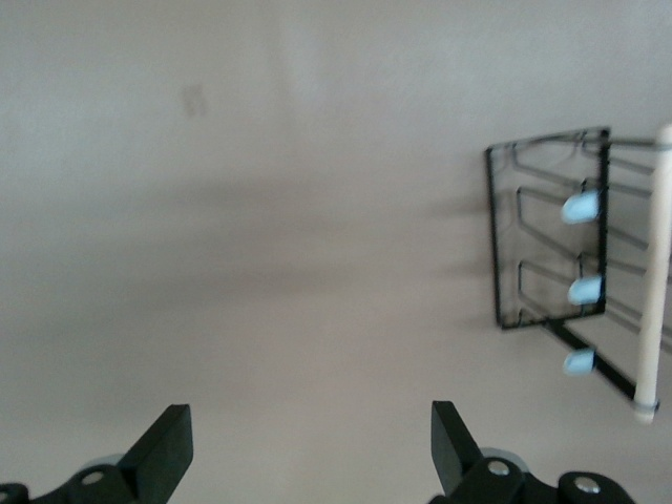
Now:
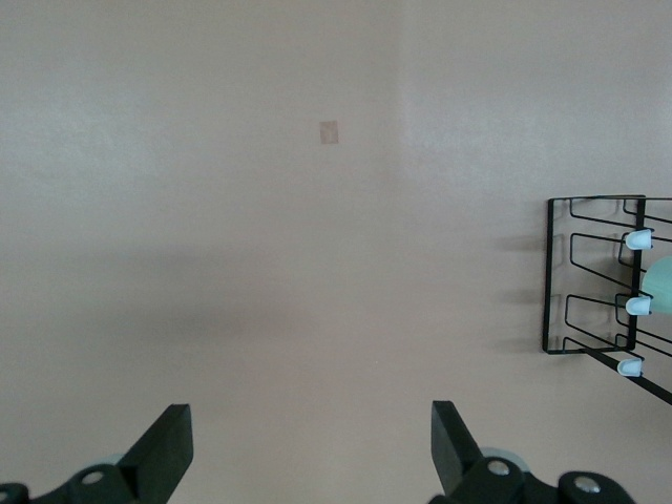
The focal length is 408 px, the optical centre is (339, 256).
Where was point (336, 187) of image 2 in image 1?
[219, 166]
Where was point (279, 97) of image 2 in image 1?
[124, 59]
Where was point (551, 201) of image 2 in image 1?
[489, 151]
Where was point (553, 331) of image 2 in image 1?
[508, 302]
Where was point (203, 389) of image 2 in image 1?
[121, 405]
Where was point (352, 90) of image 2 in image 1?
[214, 38]
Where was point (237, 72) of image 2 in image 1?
[62, 33]
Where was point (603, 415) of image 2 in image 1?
[571, 386]
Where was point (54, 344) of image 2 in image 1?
out of view
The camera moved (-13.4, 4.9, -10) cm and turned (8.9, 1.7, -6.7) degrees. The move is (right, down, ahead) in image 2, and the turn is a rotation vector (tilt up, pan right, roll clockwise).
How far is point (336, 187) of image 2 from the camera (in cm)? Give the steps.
Same point in image 1: (219, 166)
Lens distortion: small
With the camera's turn undone = (219, 166) rotated by (-8.9, -1.7, 6.7) degrees = (216, 216)
Disparity in x = 216 − 336 = -120 px
Pixels from centre = 216 − 339 = -123 px
Depth = (focal length × move right − pixels from centre × move ahead) / disparity = (408 × (-13.4) − (-123) × (-10)) / (-120) = (-5467.2 − 1230) / (-120) = -6697.2 / (-120) = 55.8 cm
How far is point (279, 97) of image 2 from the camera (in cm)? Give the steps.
Same point in image 1: (124, 59)
Lens distortion: small
With the camera's turn undone = (124, 59) rotated by (-8.9, -1.7, 6.7) degrees = (143, 107)
Disparity in x = 143 − 279 = -136 px
Pixels from centre = 143 − 339 = -196 px
Depth = (focal length × move right − pixels from centre × move ahead) / disparity = (408 × (-13.4) − (-196) × (-10)) / (-136) = (-5467.2 − 1960) / (-136) = -7427.2 / (-136) = 54.6 cm
